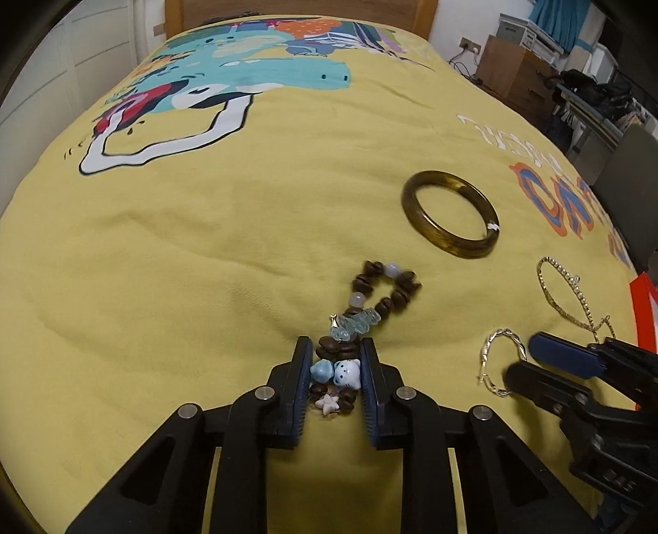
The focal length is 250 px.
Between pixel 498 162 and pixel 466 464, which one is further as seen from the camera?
pixel 498 162

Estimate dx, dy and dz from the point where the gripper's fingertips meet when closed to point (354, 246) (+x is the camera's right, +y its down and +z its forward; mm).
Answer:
(11, -53, 5)

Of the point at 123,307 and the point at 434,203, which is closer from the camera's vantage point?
the point at 123,307

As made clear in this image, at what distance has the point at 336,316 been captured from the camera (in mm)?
114

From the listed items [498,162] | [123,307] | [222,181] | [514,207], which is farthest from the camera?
[498,162]

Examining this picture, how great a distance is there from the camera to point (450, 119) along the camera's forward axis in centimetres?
27.5

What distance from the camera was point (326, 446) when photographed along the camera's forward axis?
0.288 ft

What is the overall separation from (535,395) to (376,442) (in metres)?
0.091

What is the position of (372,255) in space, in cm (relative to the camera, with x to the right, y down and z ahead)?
(2.1, -1.3, 13.4)

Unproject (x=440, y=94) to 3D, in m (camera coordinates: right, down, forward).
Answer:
(0.202, -0.355, 0.357)

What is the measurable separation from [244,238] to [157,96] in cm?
38.3

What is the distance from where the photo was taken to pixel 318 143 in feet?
0.594

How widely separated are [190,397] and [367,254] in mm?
112

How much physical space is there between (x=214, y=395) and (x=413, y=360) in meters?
0.090

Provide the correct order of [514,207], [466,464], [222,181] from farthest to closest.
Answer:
[514,207] > [222,181] > [466,464]

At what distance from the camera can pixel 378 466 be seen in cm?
8.5

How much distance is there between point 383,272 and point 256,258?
6.4 cm

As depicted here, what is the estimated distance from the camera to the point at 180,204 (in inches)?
5.41

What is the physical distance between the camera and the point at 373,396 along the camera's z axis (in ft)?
0.256

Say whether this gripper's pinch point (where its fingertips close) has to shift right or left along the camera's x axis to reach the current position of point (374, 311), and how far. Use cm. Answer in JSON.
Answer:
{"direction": "right", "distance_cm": 1.8}

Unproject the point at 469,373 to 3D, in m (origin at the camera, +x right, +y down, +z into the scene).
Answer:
(0.068, 0.047, 0.108)

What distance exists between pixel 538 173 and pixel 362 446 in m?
0.381

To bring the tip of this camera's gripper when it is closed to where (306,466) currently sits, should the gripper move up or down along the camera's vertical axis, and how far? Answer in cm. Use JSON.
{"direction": "down", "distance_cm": 4.1}

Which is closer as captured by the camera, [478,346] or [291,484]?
[291,484]

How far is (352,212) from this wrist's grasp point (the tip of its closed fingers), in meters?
0.078

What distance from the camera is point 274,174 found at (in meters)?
0.158

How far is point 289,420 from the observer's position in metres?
0.068
